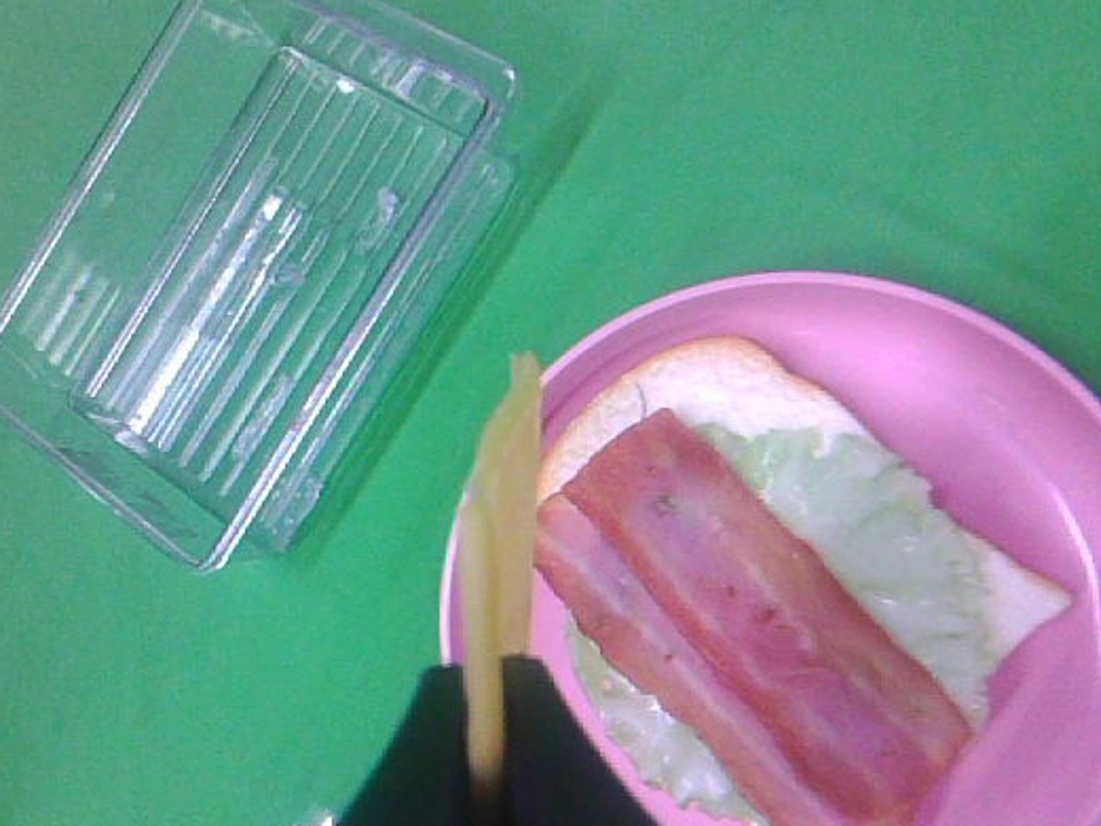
Input: The bacon strip located at (837, 734): how wide? No need to be exact.
Output: 6 cm
Input: Okay, and how long is the bacon strip located at (837, 734)? No need to be exact.
Output: 13 cm
Input: distance camera the bacon strip located at (837, 734)
No need to be exact.
Output: 29 cm
